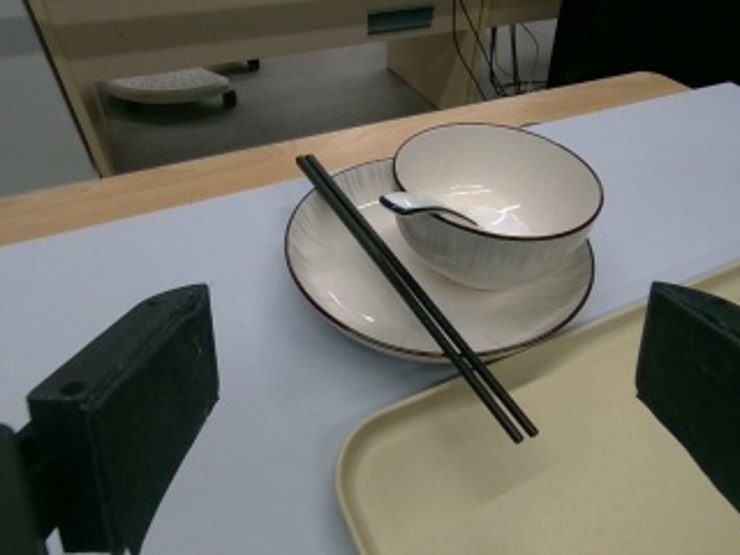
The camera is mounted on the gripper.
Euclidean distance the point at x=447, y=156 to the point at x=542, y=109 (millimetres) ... 287
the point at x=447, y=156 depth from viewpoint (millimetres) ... 308
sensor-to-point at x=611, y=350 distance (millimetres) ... 274
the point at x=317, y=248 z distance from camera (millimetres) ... 313
